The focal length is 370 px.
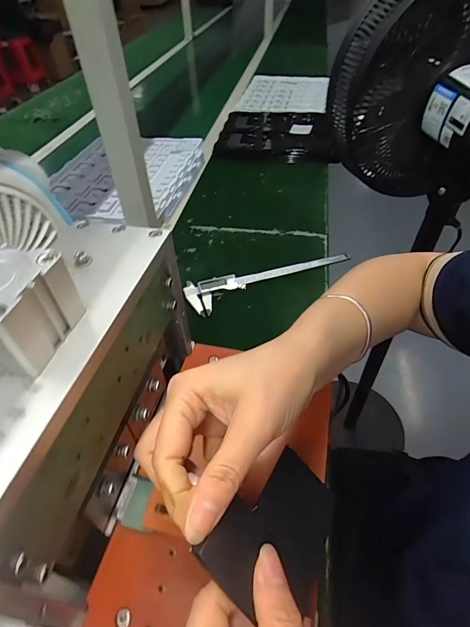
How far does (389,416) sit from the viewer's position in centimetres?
112.1

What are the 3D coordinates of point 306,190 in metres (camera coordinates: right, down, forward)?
(0.166, -0.286, 0.853)

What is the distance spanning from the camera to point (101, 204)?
71.2 centimetres

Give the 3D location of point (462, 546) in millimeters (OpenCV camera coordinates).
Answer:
(145, 148, 232)

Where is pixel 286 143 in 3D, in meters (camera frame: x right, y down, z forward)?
(0.134, -0.440, 0.951)

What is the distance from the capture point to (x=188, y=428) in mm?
193

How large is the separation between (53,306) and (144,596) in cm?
19.0

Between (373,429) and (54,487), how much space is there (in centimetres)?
110.9

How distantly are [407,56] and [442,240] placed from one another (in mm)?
296

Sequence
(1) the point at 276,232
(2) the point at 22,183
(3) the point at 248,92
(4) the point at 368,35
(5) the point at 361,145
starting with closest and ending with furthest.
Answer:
(2) the point at 22,183, (4) the point at 368,35, (5) the point at 361,145, (1) the point at 276,232, (3) the point at 248,92

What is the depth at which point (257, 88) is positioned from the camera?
1.282 m

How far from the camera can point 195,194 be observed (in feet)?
2.558

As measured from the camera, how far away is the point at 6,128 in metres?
1.087

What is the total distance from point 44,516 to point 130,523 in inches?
3.39

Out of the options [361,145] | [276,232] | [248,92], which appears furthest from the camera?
[248,92]

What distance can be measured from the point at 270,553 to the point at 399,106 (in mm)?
730

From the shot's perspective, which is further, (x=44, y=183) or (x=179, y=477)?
(x=44, y=183)

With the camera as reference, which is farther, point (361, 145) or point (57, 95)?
point (57, 95)

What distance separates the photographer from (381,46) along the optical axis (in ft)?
1.770

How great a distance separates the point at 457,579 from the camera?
0.743ft

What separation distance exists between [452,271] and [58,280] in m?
0.315

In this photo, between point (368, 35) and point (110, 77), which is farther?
point (368, 35)

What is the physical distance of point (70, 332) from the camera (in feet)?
0.670
